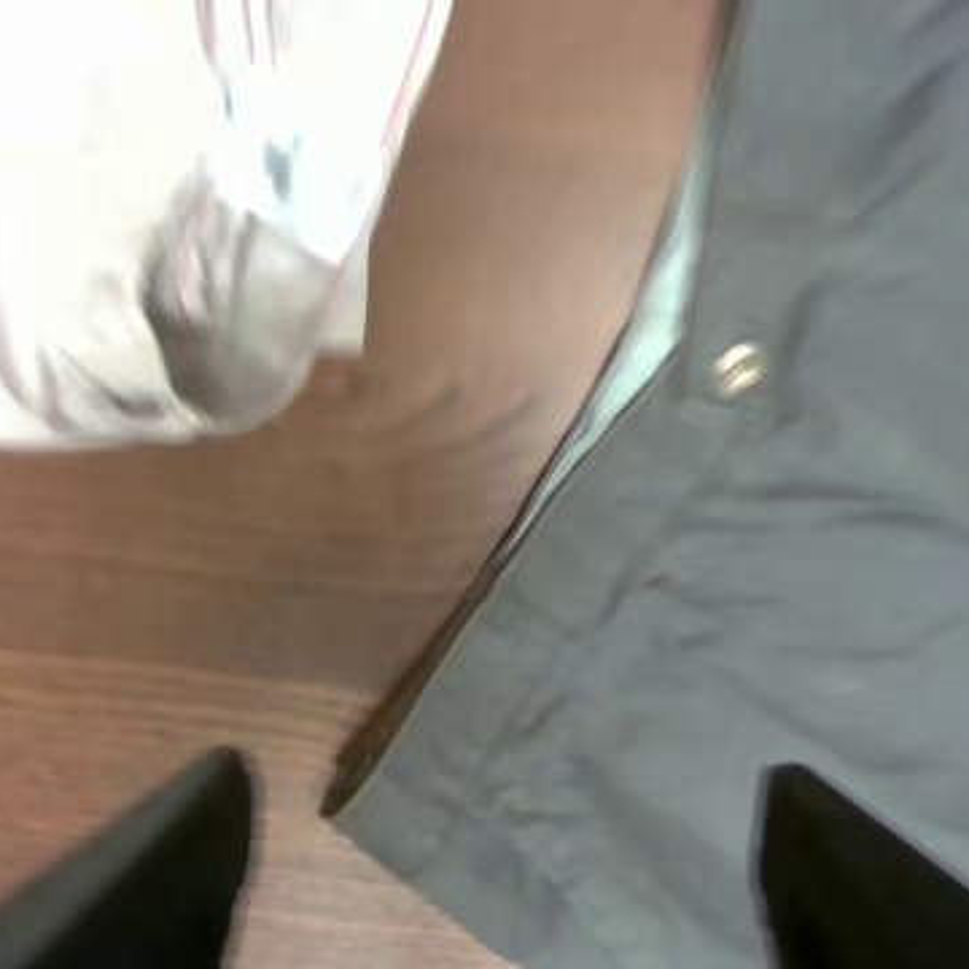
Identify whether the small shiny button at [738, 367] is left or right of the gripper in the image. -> From what I can see, right.
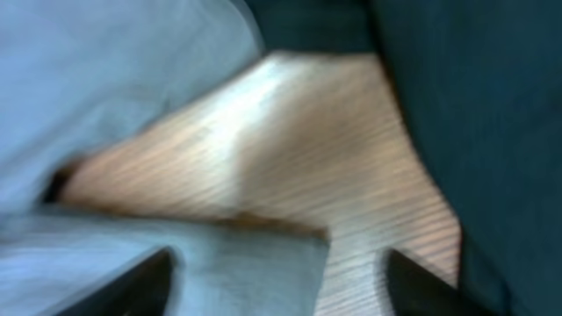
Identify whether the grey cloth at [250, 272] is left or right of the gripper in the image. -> From what I can see, left.
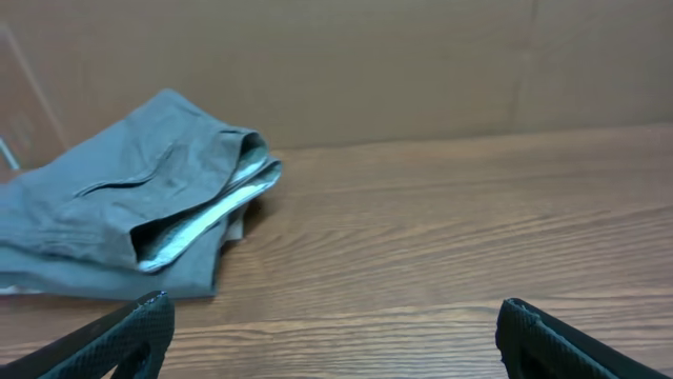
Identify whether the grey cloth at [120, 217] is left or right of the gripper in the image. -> From what I can see, left.
